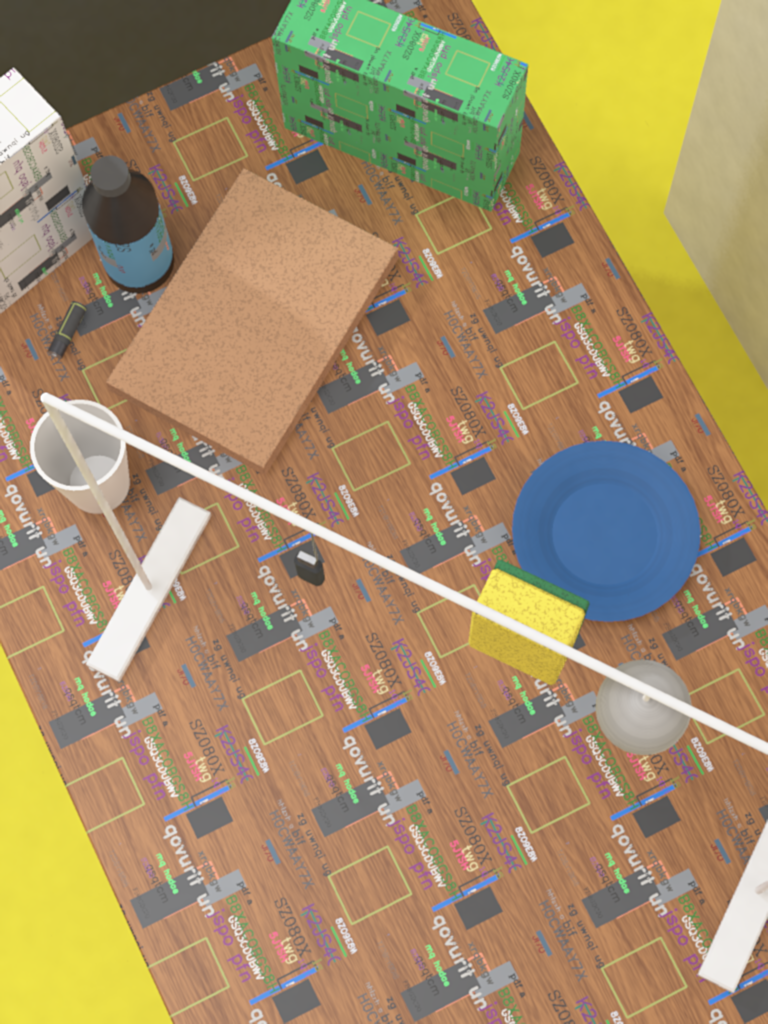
<question>Pixel [493, 615] or the battery at [67, 329]: which one is farther away from the camera?</question>
<answer>The battery at [67, 329] sits farther back.</answer>
<question>From the camera's point of view, which is nearer: pixel [210, 273] or the USB stick at [309, 569]?</question>
<answer>The USB stick at [309, 569], I think.</answer>
<question>What is the distance between the camera and the box at [401, 95]?</question>
<answer>Depth: 1.62 m.</answer>
<question>Depth estimate for the bottle at [127, 226], please.</question>
<answer>It's roughly 1.61 m from the lens.</answer>
<question>Camera distance of pixel [468, 534]?</question>
<answer>It's roughly 1.67 m from the lens.</answer>
